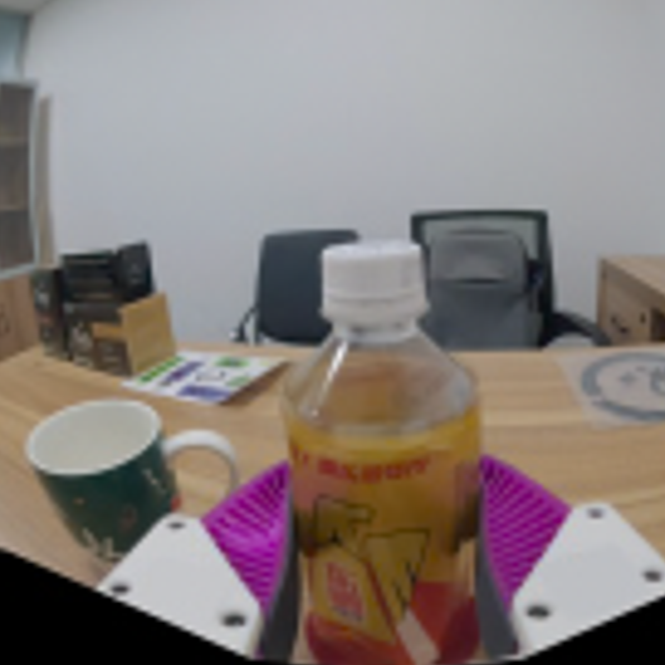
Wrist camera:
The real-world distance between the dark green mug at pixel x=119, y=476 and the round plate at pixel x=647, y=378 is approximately 475 millimeters.
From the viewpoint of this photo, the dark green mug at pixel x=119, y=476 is 179 millimeters away.
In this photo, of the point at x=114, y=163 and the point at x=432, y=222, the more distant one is the point at x=114, y=163.
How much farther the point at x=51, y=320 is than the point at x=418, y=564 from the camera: 466 millimeters.
